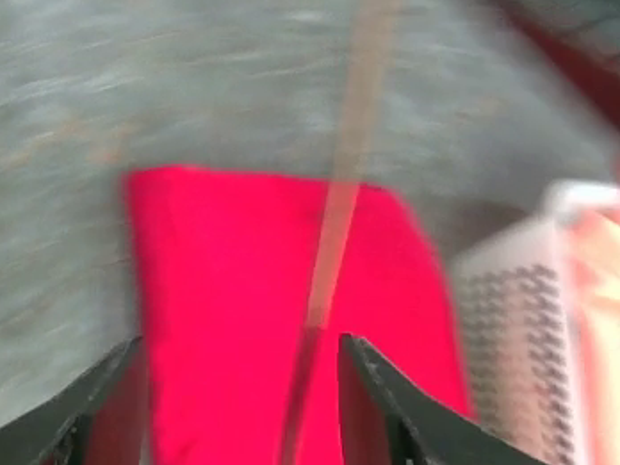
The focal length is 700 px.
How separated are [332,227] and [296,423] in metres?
0.114

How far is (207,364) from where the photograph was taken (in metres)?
0.320

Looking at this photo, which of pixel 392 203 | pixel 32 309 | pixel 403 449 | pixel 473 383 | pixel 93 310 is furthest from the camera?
pixel 473 383

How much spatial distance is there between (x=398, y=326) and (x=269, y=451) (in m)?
0.118

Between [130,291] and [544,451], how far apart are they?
0.917 ft

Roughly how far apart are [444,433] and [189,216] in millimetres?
247

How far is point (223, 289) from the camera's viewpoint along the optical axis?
0.332 meters

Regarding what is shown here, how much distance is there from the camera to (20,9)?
316 mm

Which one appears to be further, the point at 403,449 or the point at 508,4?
the point at 508,4

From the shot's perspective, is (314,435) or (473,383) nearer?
(314,435)

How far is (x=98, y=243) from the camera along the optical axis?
12.81 inches

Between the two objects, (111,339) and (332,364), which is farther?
(332,364)

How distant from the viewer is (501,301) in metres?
0.472

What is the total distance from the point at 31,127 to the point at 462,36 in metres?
0.387

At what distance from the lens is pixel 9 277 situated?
0.959 ft

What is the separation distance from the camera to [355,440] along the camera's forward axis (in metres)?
0.128

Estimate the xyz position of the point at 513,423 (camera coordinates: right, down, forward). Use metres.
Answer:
(0.132, 0.125, 0.461)

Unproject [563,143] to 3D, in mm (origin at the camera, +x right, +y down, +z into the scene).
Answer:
(239, -83, 687)

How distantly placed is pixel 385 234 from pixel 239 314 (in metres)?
0.129

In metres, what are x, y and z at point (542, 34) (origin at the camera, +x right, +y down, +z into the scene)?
(0.040, -0.034, 0.128)

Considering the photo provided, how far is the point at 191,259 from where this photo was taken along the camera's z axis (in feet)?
1.064

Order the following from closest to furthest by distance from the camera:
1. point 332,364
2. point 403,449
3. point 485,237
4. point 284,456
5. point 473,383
point 403,449
point 284,456
point 332,364
point 473,383
point 485,237

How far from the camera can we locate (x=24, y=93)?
12.24 inches
